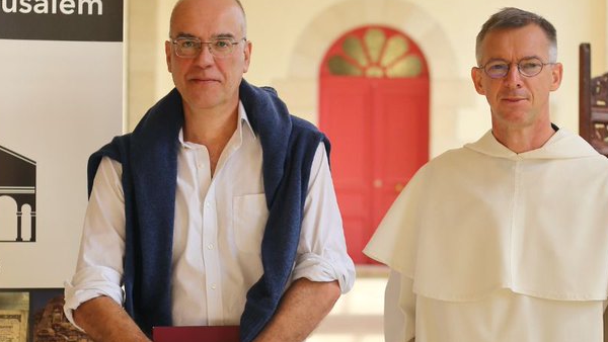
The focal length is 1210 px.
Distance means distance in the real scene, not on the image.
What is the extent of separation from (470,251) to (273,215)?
0.41m

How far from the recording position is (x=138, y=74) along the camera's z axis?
1155 centimetres

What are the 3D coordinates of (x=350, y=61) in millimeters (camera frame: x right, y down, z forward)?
(521, -1240, 13655)

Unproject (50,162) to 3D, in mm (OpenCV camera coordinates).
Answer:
(-679, -23, 3264)

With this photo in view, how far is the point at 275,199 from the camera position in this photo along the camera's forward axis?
2.48 m

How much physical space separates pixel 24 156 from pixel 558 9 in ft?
35.3

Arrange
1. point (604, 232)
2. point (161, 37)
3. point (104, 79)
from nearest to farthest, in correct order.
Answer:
1. point (604, 232)
2. point (104, 79)
3. point (161, 37)

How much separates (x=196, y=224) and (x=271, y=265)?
0.19 m

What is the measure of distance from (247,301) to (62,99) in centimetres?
112

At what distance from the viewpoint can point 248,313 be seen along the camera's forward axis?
2.41 meters

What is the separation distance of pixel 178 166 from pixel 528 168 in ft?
2.36

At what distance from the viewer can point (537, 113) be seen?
2.33 metres

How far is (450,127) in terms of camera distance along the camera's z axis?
43.6ft

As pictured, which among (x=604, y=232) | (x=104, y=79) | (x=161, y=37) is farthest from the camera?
(x=161, y=37)

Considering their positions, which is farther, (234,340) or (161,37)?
(161,37)

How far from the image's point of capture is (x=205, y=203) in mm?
2498

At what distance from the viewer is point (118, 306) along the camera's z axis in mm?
2417

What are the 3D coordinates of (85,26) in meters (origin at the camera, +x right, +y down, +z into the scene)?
(-0.59, -0.39, 3.28)

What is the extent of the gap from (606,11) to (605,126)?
9.18 metres

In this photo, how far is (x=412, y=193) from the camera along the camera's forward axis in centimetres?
254

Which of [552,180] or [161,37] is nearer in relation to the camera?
[552,180]

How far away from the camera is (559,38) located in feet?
43.7

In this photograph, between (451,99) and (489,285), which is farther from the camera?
(451,99)
